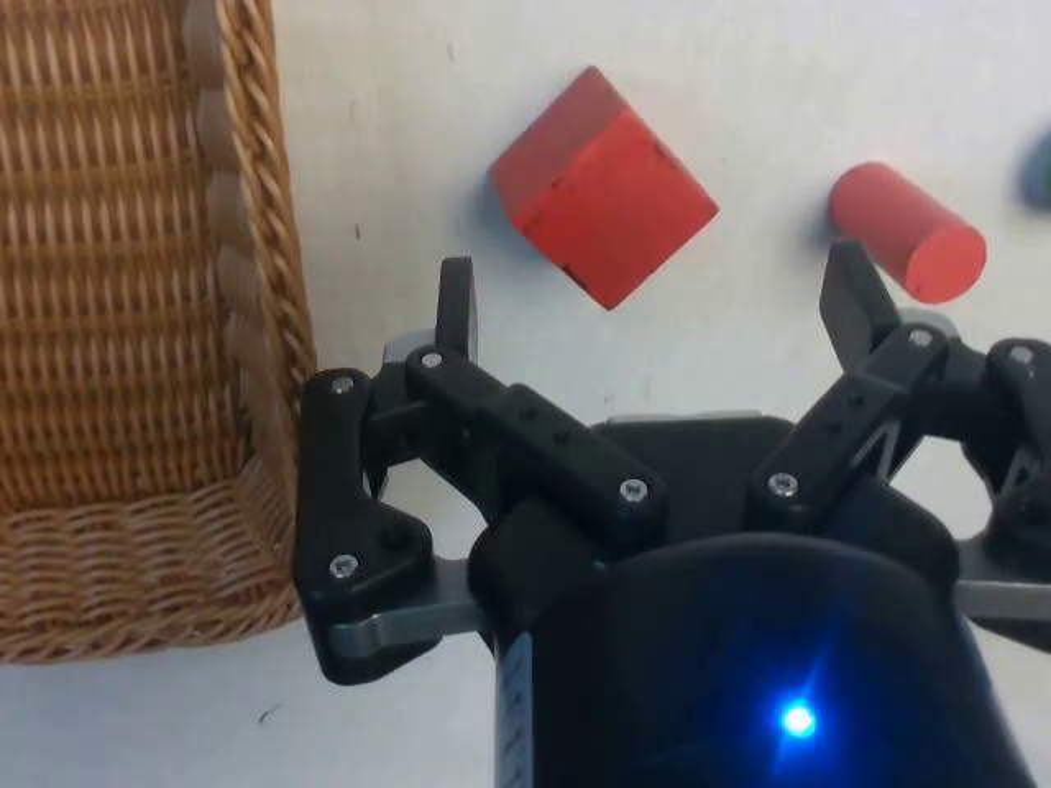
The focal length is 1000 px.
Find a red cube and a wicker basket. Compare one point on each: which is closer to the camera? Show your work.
Red cube: pixel (588, 184), depth ≈ 30.5 cm
Wicker basket: pixel (158, 345), depth ≈ 34.7 cm
Compare the depths: 30.5 < 34.7
Closer to the camera: red cube
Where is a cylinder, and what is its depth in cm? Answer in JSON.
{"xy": [931, 253], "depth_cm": 32.7}
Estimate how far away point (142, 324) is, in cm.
34.2
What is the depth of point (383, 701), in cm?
48.4
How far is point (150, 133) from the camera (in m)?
0.311
